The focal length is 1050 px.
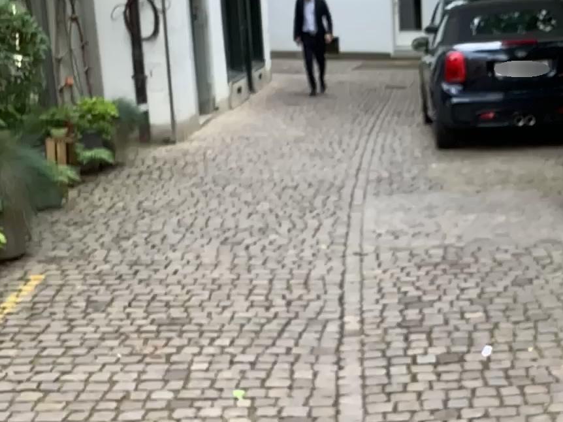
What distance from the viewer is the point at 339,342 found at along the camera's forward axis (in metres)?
4.52

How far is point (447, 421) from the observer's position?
3587 millimetres

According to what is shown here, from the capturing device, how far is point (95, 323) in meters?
4.96

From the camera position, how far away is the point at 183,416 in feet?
12.4
